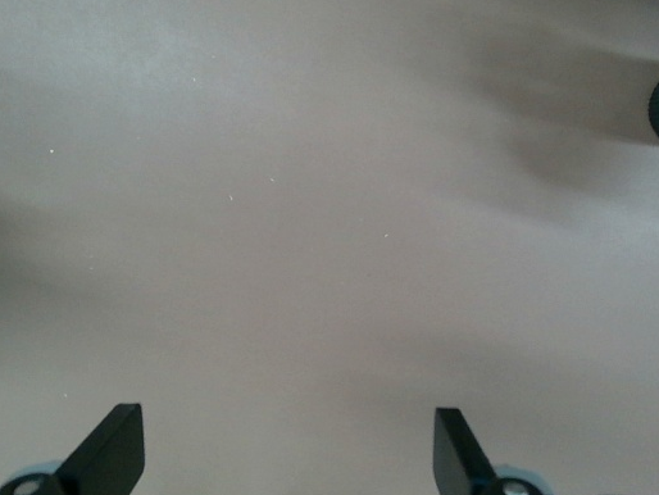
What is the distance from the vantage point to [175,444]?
64.7 centimetres

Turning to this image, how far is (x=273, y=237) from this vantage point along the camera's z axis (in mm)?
605

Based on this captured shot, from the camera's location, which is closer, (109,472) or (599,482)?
(109,472)

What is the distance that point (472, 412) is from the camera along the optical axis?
64.4 cm

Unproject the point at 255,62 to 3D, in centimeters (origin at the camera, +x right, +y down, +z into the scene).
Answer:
(-8.6, -21.6, 57.2)

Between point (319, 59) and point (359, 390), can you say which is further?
point (359, 390)

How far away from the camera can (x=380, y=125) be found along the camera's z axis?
58.6 cm

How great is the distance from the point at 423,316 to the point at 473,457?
0.511 m

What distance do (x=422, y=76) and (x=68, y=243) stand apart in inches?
18.56

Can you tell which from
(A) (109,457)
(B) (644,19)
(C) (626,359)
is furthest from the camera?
(C) (626,359)

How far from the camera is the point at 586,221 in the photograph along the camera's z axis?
0.607 meters

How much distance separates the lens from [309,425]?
644 millimetres

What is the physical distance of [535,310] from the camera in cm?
62.4

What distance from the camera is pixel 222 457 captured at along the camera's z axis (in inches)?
25.60

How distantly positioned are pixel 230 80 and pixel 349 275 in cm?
27.2

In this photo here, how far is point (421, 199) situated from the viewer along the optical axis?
0.600 m

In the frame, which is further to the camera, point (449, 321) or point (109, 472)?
point (449, 321)

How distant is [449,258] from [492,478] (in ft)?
1.682

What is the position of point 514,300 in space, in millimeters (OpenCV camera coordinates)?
(232, 66, 621)

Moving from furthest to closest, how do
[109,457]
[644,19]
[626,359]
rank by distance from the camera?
1. [626,359]
2. [644,19]
3. [109,457]

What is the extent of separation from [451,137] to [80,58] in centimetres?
44.6

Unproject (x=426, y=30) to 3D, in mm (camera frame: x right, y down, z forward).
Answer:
(112, -252, 569)

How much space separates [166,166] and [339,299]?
0.867 ft
